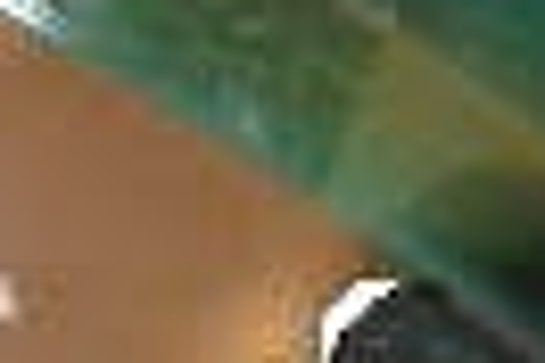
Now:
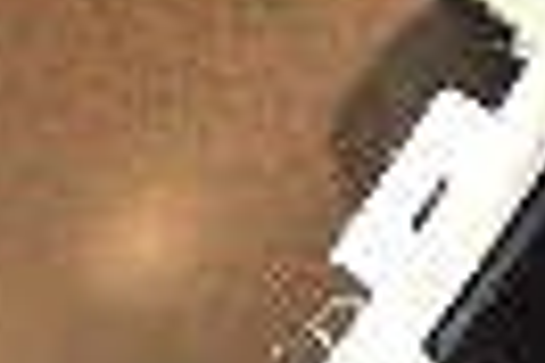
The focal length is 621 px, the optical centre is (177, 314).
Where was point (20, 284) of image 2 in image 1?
out of view
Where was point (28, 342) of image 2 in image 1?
out of view
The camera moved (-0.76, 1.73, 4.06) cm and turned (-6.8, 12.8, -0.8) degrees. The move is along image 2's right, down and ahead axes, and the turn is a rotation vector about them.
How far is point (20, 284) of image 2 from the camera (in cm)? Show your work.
Match in image 1: out of view, so can't triangulate
Estimated depth ~ 9.0 cm
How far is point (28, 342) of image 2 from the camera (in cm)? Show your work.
Match in image 1: out of view, so can't triangulate
Estimated depth ~ 9.7 cm
